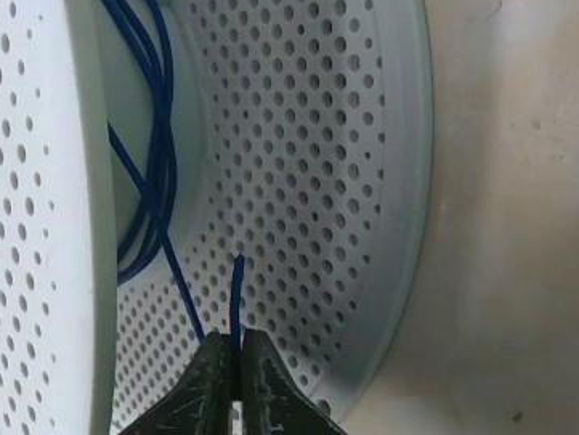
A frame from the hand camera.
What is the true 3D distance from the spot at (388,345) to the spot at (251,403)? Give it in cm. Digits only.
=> 4.0
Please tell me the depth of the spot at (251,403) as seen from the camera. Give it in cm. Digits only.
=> 10.2
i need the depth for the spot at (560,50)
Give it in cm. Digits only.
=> 10.4
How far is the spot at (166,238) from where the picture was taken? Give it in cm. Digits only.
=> 16.1
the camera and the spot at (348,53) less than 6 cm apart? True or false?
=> false
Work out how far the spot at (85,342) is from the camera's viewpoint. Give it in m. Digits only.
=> 0.090
